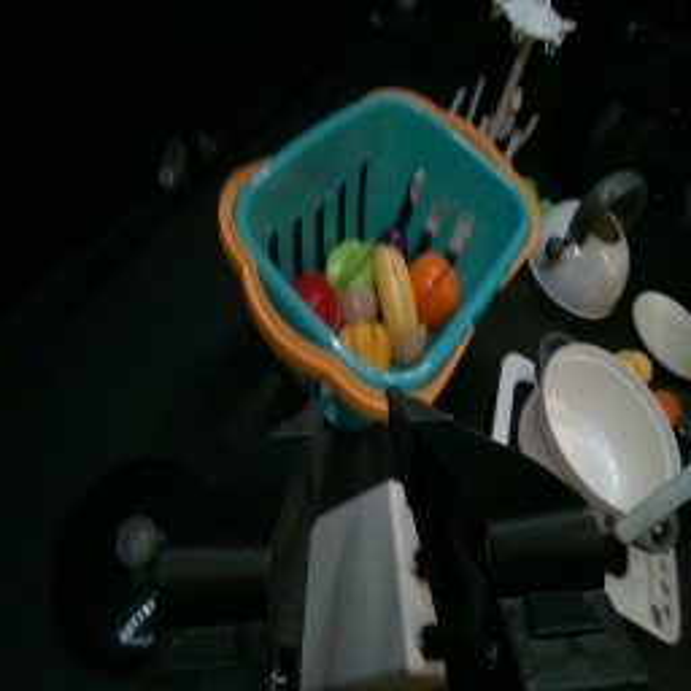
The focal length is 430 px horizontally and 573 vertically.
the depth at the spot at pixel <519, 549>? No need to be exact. Approx. 7 cm.
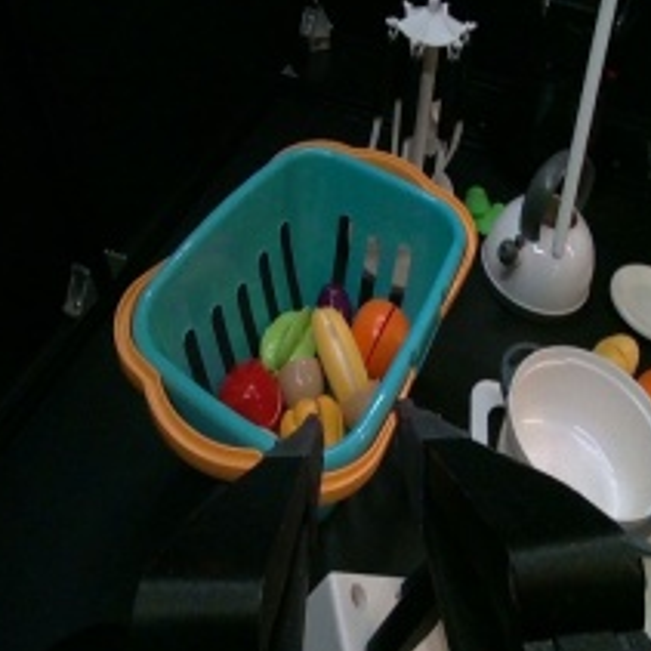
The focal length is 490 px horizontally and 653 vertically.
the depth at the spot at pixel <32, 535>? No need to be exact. Approx. 41 cm.
